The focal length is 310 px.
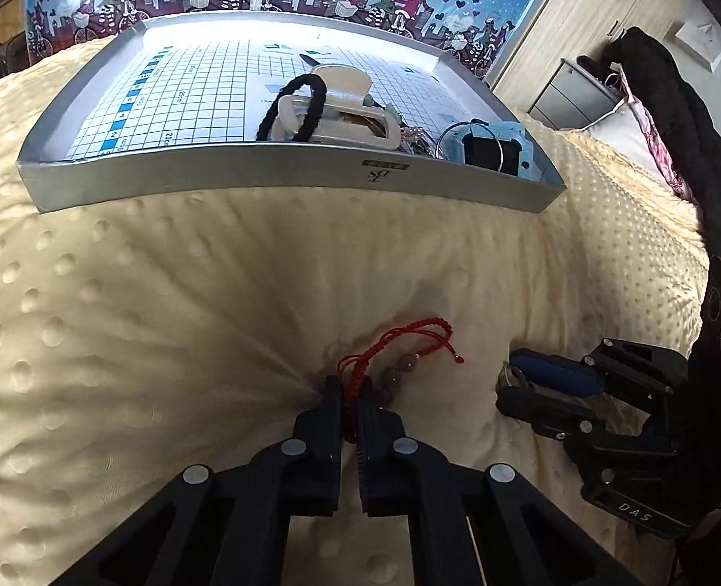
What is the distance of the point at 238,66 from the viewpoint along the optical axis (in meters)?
0.187

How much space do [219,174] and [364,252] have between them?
0.237 feet

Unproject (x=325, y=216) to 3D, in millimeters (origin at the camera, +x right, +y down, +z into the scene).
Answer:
(-15, -34, 137)

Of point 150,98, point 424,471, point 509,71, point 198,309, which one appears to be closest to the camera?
point 424,471

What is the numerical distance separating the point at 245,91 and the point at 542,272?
0.236m

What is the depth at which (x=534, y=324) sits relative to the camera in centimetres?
16.1

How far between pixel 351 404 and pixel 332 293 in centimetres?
4.3

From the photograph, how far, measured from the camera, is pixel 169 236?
0.106 meters

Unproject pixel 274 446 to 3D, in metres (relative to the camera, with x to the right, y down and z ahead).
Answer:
(-0.023, 0.041, 0.075)

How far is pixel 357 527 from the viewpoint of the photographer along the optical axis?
0.271 feet

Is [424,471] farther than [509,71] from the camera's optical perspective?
No

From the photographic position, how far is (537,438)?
123 mm

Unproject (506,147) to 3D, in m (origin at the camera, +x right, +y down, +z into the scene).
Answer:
(0.091, -0.091, 0.165)

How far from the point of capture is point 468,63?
0.785 metres

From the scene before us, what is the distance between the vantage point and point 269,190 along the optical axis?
134mm

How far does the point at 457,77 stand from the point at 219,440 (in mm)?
389

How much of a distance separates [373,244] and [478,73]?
110.4 cm

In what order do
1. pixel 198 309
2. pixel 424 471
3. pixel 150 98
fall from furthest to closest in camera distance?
1. pixel 150 98
2. pixel 198 309
3. pixel 424 471

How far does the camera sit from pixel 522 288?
17.1cm

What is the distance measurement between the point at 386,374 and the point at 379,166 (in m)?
0.095

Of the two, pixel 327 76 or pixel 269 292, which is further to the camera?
pixel 327 76

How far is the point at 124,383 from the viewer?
7.5 cm

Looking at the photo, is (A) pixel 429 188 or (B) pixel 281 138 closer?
(B) pixel 281 138
